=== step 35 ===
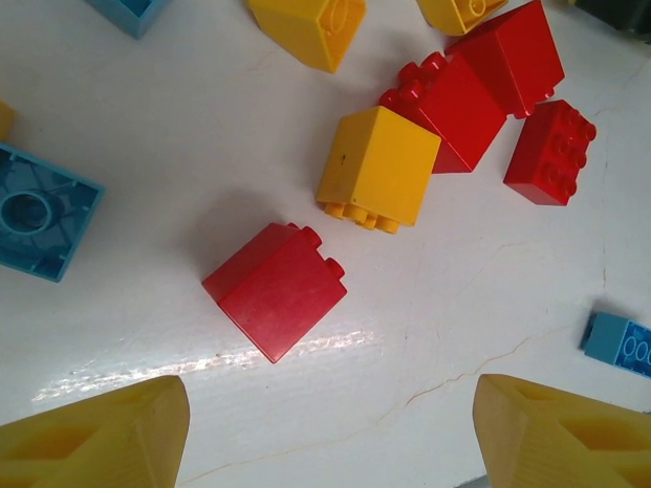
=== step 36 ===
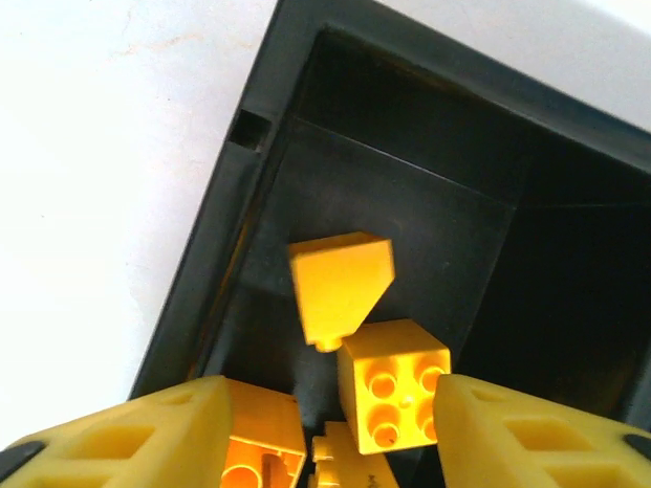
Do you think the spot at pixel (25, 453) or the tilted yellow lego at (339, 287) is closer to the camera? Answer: spot at pixel (25, 453)
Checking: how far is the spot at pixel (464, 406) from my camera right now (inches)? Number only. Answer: 3.0
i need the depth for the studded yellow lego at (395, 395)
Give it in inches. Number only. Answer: 5.1
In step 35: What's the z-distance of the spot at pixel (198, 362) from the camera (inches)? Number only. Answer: 6.5
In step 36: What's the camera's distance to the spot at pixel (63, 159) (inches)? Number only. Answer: 5.9
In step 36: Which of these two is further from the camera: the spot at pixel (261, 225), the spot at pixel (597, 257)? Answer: spot at pixel (261, 225)
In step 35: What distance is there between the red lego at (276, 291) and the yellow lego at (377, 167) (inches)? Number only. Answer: 2.3
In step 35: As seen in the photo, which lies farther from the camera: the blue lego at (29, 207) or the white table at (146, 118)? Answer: white table
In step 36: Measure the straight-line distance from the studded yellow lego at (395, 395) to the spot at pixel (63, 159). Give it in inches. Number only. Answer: 5.7
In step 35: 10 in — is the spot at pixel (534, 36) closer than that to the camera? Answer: yep
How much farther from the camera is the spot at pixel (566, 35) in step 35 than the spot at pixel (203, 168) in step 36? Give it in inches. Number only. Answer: 3.1
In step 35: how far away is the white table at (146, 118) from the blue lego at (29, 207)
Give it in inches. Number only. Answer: 1.9
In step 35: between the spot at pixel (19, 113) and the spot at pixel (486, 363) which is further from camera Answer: spot at pixel (486, 363)
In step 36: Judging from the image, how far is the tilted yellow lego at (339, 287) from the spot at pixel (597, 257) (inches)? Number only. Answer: 3.1
